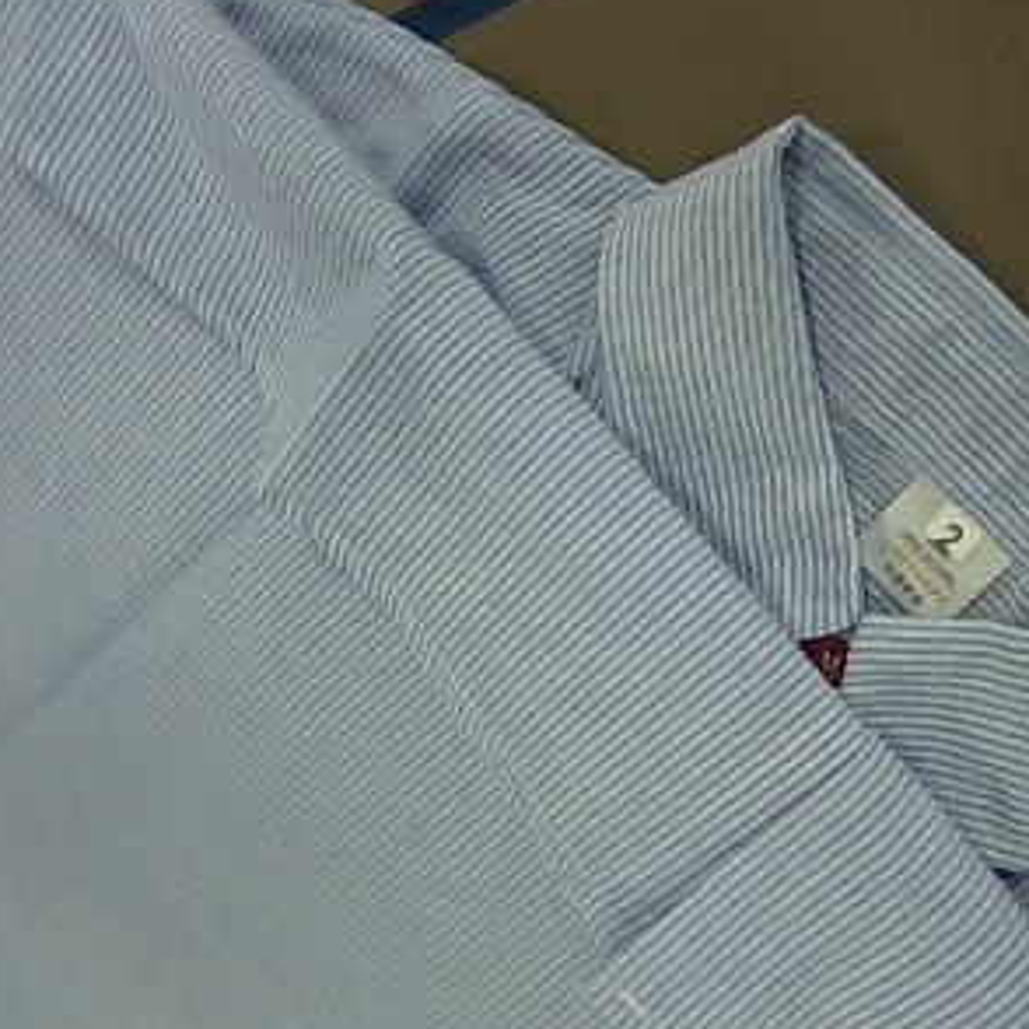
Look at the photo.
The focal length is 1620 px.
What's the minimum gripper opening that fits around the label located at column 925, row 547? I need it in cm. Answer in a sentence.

The breadth of the label located at column 925, row 547 is about 2.4 cm.

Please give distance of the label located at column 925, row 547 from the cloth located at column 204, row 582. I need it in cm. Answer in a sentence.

The segment joining the label located at column 925, row 547 and the cloth located at column 204, row 582 has a length of 17.0 cm.

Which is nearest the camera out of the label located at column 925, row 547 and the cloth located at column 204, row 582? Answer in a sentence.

Comparing the label located at column 925, row 547 and the cloth located at column 204, row 582, the smaller distance from the camera belongs to the label.

